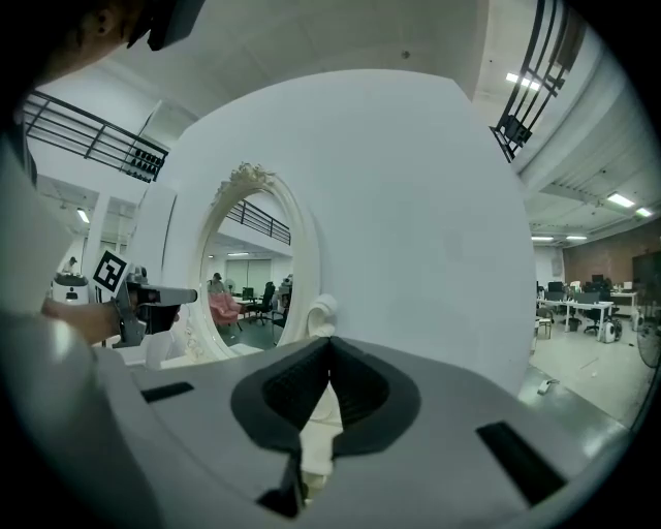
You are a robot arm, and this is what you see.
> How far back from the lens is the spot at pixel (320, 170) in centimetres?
39 cm
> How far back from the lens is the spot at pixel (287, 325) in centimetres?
34 cm
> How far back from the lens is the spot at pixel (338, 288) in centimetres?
34 cm
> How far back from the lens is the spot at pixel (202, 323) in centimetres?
47 cm
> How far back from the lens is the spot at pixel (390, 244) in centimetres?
32 cm
